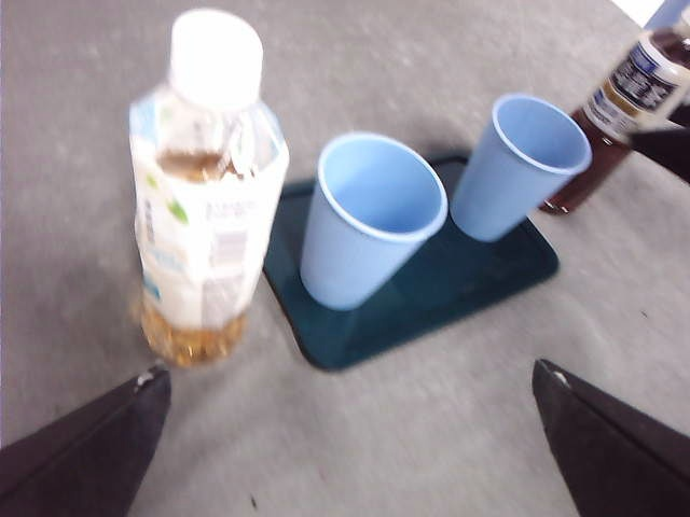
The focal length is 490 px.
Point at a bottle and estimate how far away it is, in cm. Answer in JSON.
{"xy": [209, 150], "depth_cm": 19.0}
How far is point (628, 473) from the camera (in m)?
0.085
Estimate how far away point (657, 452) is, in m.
0.079
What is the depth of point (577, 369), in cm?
40.8
